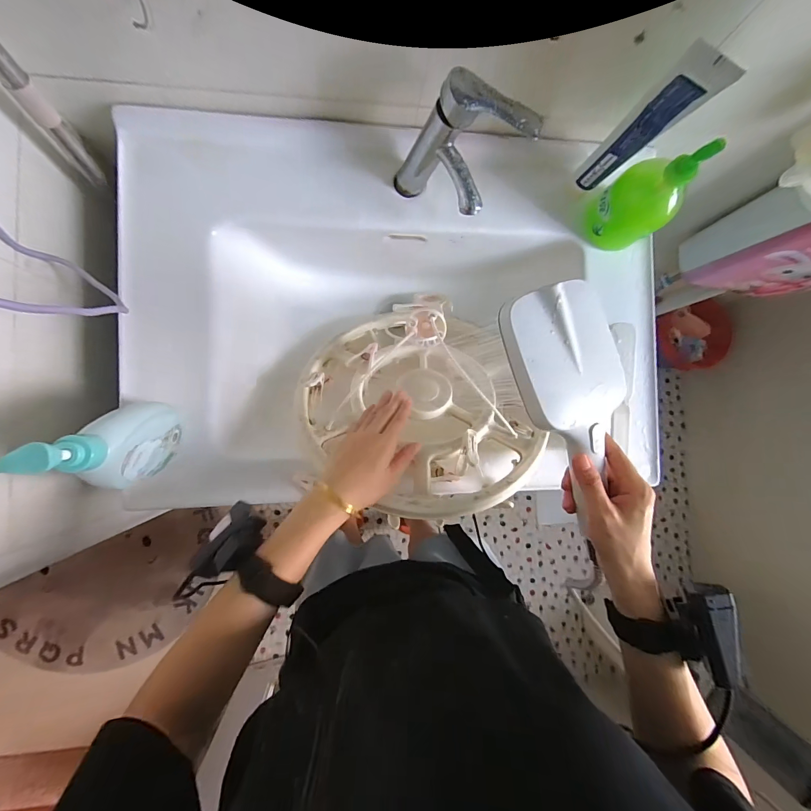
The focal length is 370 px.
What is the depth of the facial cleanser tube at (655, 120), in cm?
40.5
